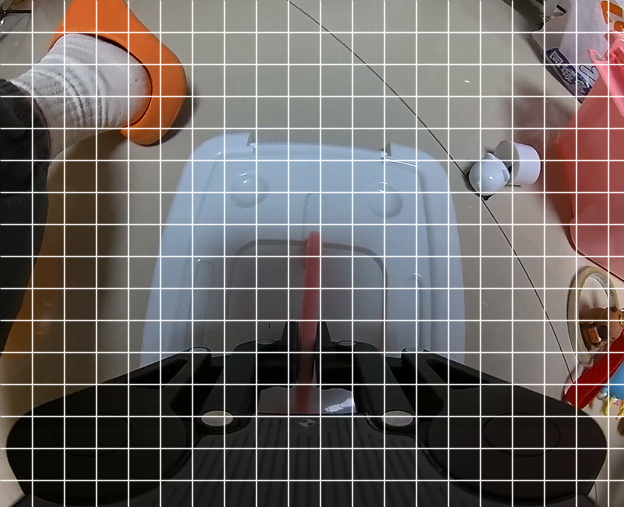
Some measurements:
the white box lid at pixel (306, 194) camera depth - 18.9 cm
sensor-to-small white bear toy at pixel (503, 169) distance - 19.4 cm
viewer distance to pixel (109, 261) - 18.7 cm
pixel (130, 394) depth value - 6.1 cm
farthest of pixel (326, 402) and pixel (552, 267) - Pixel (552, 267)
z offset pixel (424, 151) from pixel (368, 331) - 6.1 cm
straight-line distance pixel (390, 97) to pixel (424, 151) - 6.5 cm
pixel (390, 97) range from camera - 24.5 cm
